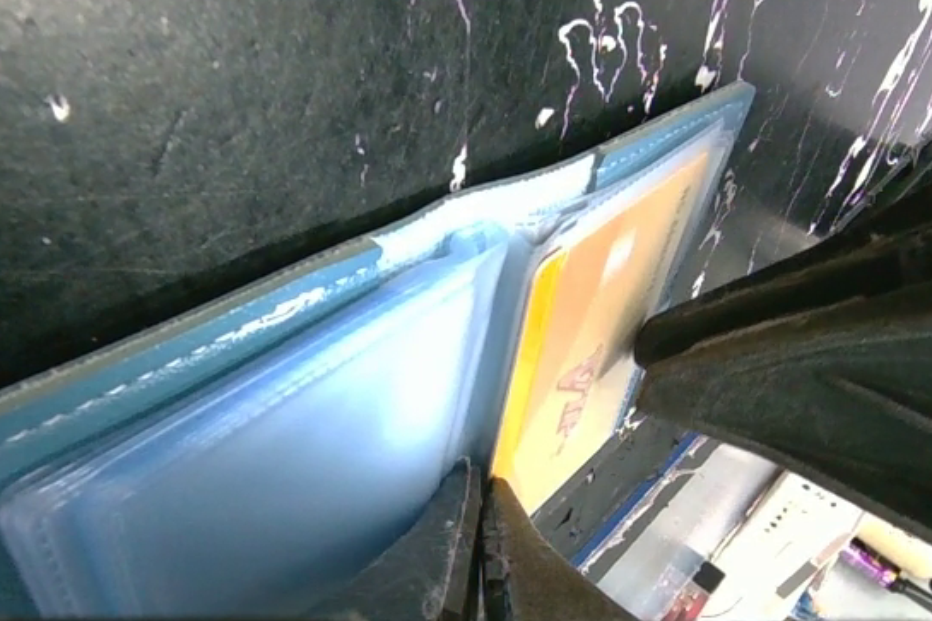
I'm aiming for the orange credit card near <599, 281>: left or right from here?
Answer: right
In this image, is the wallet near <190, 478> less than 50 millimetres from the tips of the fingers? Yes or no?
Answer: no
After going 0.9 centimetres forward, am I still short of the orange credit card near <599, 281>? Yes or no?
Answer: yes
